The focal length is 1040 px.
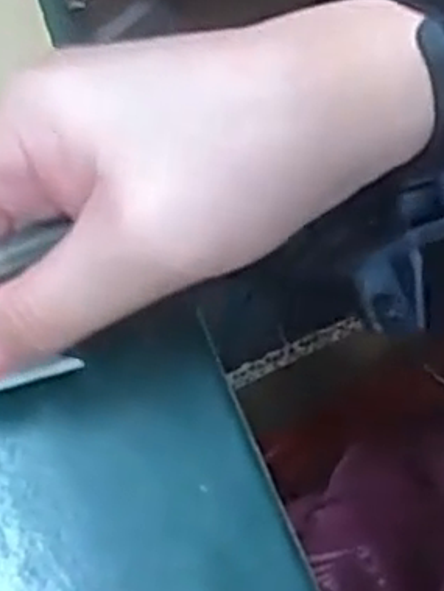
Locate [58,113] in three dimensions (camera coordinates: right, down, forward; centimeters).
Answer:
(-3.9, -4.4, 24.8)

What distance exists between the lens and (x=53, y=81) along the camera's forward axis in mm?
252

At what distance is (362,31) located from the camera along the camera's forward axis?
25.3 centimetres

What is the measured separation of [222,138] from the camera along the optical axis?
0.789ft

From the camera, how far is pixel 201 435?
11.88 inches

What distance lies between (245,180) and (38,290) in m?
0.059

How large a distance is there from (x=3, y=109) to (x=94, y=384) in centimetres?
9.0

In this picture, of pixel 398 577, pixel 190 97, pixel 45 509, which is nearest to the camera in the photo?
pixel 190 97

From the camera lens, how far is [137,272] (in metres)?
0.249

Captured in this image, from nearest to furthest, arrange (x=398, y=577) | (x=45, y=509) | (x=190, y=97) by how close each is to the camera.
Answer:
(x=190, y=97) → (x=45, y=509) → (x=398, y=577)

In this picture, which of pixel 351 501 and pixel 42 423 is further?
pixel 351 501

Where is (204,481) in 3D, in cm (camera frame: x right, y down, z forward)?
(-0.5, 5.3, 29.9)

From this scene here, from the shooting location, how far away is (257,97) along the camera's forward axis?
9.48 inches

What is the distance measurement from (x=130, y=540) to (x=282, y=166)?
118 mm

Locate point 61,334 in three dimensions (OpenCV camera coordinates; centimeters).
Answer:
(-4.0, 1.0, 26.0)

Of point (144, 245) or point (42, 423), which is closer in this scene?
point (144, 245)

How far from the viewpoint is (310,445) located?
67.2 cm

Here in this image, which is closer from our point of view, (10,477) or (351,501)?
(10,477)

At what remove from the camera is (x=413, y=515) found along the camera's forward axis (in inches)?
15.69

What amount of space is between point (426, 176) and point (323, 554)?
17.5 centimetres

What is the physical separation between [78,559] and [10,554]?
0.019 metres

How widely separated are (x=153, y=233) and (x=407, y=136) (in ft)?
0.219

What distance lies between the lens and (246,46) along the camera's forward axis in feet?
0.817
